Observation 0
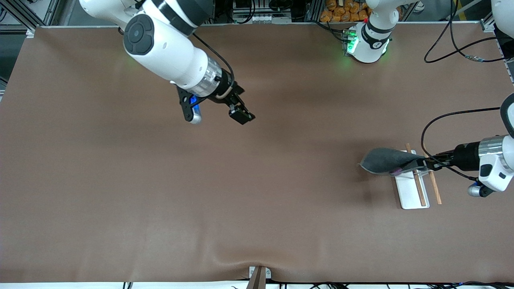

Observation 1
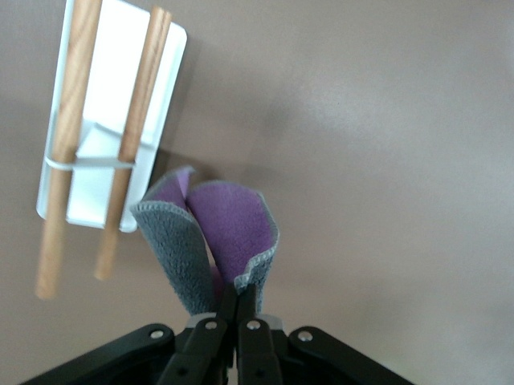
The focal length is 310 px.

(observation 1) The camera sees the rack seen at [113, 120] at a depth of 12.9 in.
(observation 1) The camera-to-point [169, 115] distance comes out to 13.7 in.
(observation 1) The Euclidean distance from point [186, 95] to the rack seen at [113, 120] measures 3.3 in.
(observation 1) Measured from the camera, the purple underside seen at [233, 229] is 7.9 in away.
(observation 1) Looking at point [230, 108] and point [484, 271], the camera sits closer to point [230, 108].
